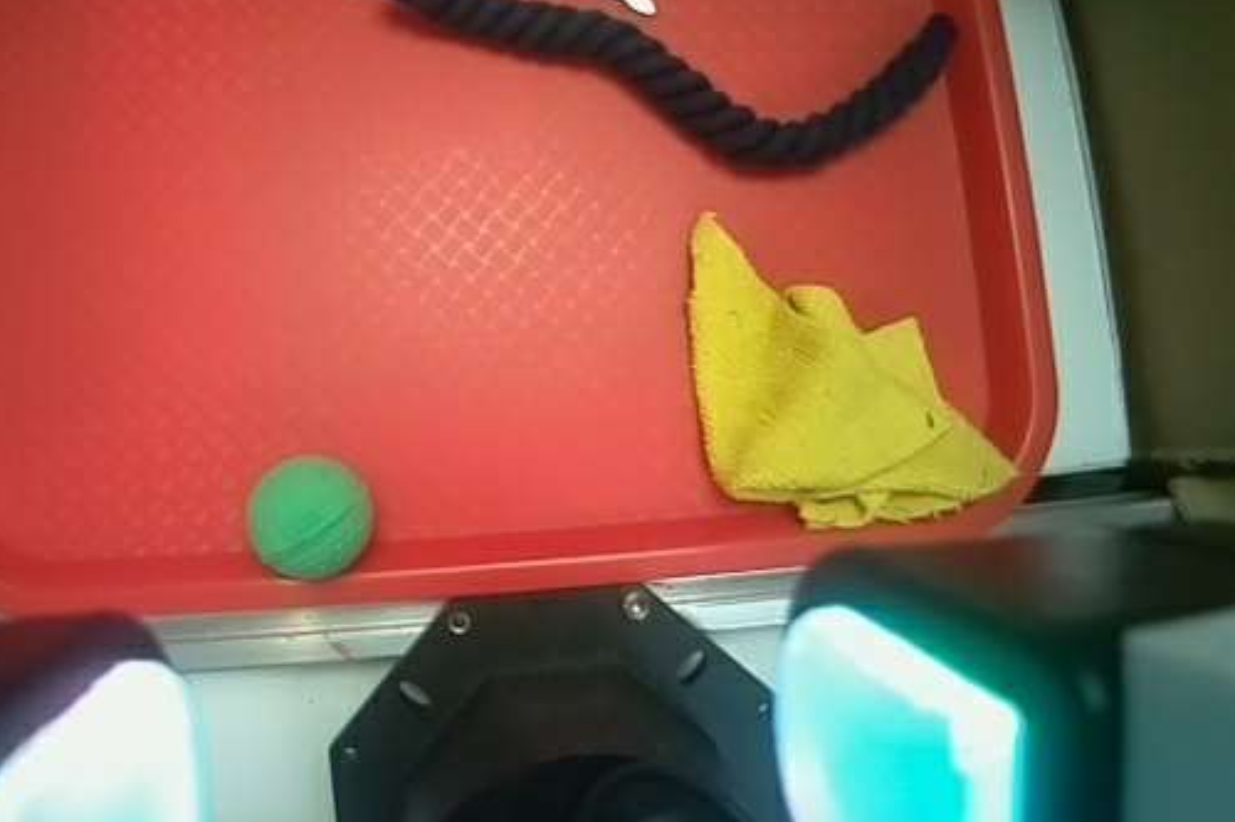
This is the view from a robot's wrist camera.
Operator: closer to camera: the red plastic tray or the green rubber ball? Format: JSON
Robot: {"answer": "green rubber ball"}
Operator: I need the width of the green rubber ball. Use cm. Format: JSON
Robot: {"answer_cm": 3.9}
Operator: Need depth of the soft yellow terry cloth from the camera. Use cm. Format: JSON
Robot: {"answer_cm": 26.9}
